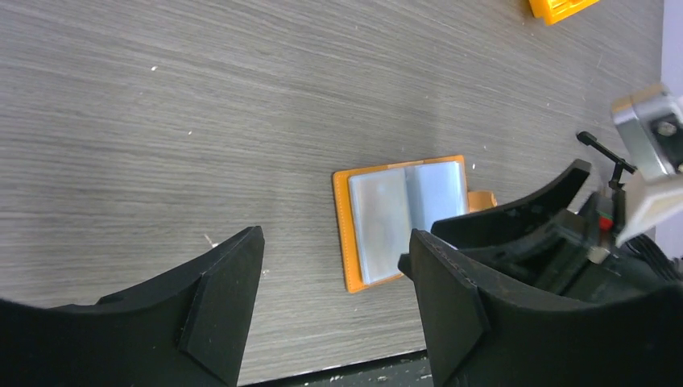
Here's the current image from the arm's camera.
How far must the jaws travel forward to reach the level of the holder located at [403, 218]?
Estimated 10.7 centimeters.
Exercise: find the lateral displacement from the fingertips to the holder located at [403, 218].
From here, 6.0 centimeters right.
